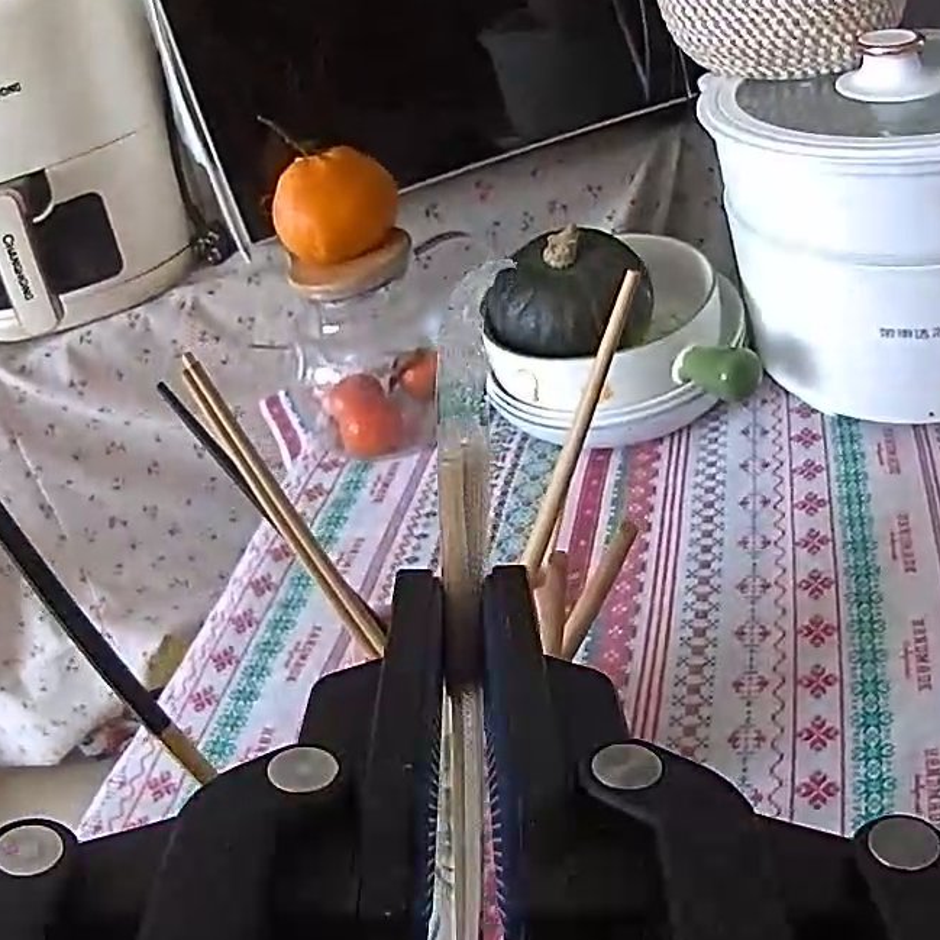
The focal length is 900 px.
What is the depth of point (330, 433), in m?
0.618
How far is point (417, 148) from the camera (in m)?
0.668
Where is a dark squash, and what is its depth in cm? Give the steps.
Position in the image: (552, 299)
Edges: (567, 226), (567, 357)
Apparent span = 357 - 226 = 131 px
Physical span ≈ 7.7 cm
Depth = focal length · physical span / apparent span = 900 · 7.7 / 131 = 52.9 cm
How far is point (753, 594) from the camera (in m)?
0.414
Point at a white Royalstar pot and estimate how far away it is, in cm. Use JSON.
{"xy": [882, 194], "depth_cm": 39.0}
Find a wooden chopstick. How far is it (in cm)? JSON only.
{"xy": [215, 410], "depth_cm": 31.1}
